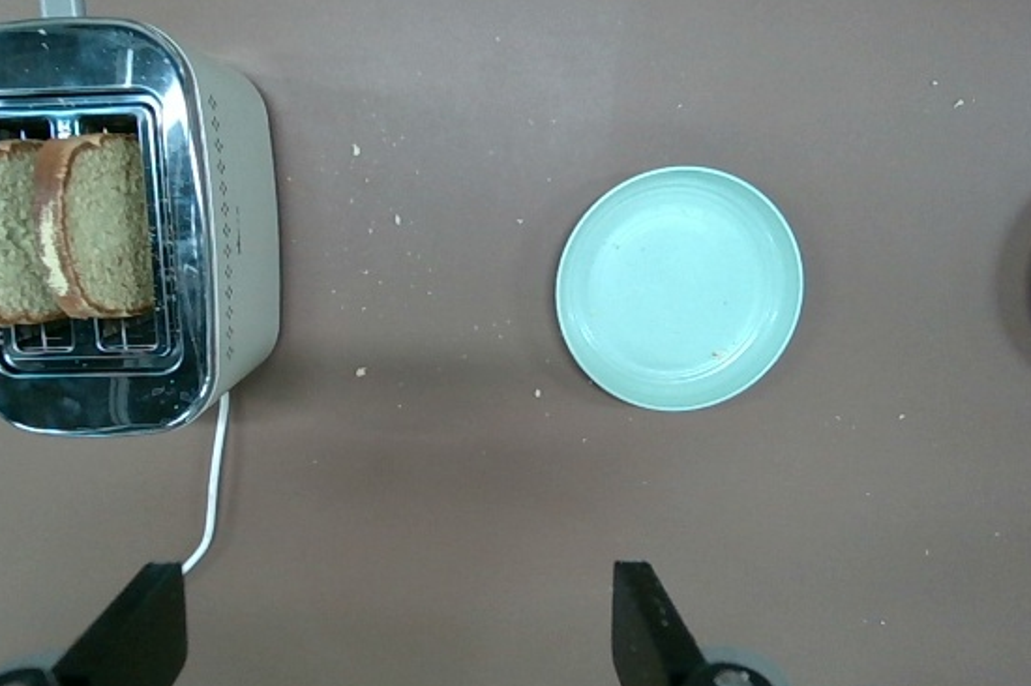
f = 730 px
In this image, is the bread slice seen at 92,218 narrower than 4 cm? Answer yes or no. no
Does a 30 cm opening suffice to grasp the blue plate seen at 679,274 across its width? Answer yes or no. yes
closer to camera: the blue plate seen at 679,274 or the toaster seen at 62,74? the toaster
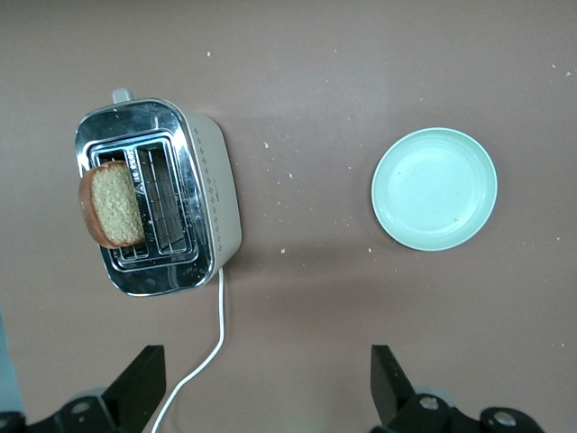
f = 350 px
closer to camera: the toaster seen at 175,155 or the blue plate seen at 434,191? the toaster
